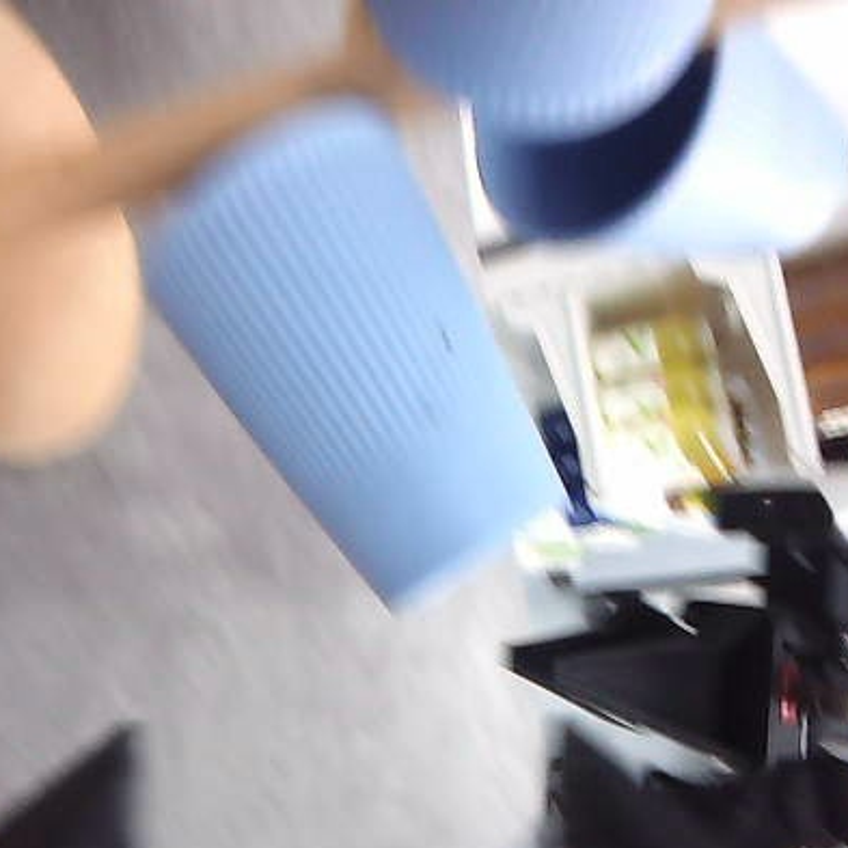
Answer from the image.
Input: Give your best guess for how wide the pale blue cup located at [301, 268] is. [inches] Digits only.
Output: 3
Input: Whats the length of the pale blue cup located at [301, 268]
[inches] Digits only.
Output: 5
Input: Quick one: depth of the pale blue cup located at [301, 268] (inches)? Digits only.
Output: 9
